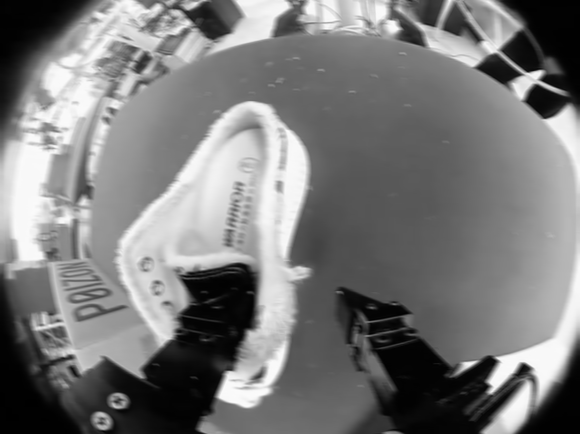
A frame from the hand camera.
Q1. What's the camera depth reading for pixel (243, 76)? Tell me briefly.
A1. Close to 6.9 inches.

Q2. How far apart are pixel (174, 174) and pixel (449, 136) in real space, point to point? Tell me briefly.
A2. ~11.3 inches

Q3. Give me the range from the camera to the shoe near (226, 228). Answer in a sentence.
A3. I'd say 4.5 inches.

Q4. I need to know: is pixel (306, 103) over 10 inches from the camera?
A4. No

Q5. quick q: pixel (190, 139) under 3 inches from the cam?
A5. No

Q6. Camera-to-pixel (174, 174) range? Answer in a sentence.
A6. It's 7.5 inches away.

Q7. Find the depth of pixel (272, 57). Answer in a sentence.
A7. The depth is 6.6 inches.

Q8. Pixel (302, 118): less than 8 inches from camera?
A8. Yes

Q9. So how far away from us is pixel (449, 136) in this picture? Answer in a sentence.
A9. I'd say 4.7 inches.

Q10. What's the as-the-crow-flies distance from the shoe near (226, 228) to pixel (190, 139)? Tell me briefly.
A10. Roughly 5.6 inches in a straight line.

